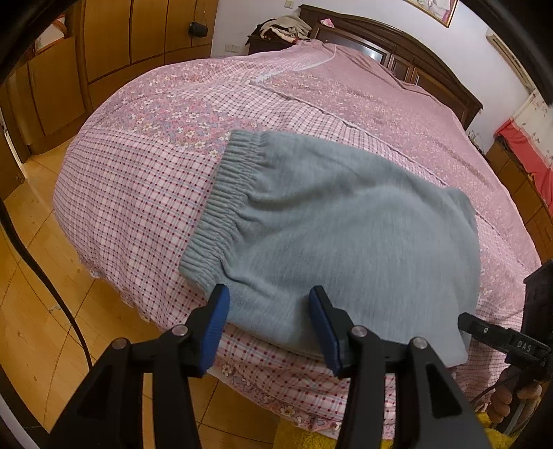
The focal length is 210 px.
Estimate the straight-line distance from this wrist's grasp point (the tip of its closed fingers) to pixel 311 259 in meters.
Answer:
0.038

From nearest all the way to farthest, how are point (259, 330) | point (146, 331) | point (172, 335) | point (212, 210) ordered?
point (172, 335) < point (259, 330) < point (212, 210) < point (146, 331)

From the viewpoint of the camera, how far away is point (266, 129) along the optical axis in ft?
0.691

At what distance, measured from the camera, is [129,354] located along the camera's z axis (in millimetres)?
61

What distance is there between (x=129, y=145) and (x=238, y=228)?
0.150 metres

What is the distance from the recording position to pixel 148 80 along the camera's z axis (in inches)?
7.84

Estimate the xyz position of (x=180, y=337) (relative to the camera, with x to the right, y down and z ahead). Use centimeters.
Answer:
(-3.5, 4.1, 7.3)

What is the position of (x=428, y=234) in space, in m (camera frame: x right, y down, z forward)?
(0.169, -0.002, 0.175)

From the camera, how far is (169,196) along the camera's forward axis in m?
0.166

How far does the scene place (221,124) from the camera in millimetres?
204

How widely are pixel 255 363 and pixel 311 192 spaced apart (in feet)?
0.434

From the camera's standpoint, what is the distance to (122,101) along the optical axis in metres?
0.181

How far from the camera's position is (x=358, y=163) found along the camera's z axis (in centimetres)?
17.7

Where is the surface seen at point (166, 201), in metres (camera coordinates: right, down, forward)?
(-0.086, -0.029, 0.164)

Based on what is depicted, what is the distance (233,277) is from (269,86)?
291 mm

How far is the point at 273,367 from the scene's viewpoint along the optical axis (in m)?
0.117

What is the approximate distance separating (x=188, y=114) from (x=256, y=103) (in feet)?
0.293

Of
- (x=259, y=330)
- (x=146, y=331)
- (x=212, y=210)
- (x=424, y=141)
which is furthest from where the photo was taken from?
(x=146, y=331)

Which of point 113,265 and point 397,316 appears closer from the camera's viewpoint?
point 397,316

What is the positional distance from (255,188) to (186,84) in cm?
22.7

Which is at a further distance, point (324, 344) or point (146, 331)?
point (146, 331)

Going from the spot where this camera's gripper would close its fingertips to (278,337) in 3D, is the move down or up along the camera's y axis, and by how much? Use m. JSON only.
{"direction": "down", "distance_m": 0.028}

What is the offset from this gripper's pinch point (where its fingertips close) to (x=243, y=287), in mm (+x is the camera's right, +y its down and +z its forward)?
(-16, 0, 7)

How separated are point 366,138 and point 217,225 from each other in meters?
0.220

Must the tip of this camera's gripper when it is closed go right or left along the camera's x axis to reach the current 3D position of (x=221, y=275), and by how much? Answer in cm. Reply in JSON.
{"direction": "left", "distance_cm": 3.1}

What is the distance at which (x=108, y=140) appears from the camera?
16.7 cm

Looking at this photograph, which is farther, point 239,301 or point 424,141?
point 424,141
